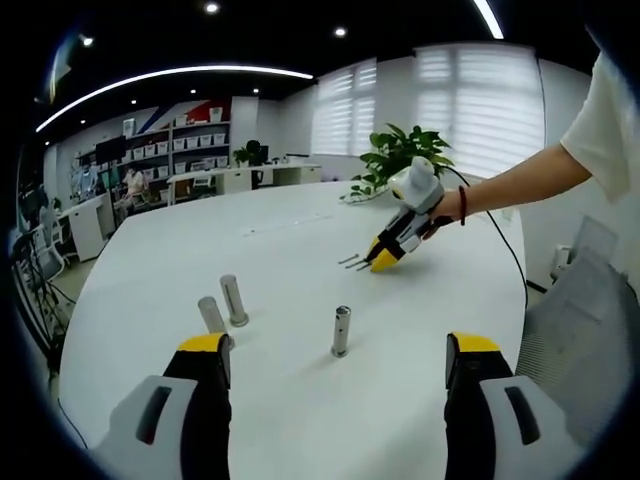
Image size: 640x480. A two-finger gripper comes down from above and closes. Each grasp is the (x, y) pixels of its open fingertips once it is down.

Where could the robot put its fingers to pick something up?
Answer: [[217, 304], [249, 296]]

